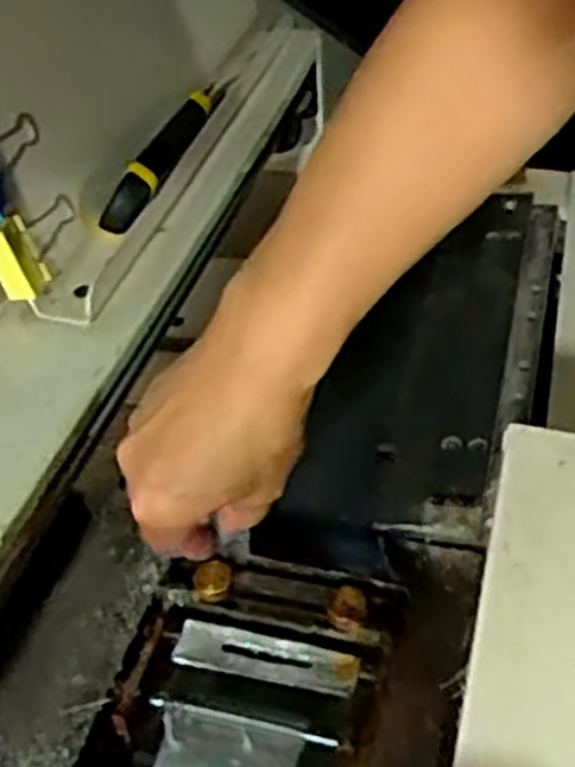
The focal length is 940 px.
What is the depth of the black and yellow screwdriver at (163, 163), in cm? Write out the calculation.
Edge pixels: (212, 84), (107, 233)
Actual size across the view: about 11.2 cm
Size in the image = sqrt((212 - 107)^2 + (233 - 84)^2) = 182 px
Depth = focal length * actual size / size in the image = 940 * 11.2 / 182 = 57.8 cm
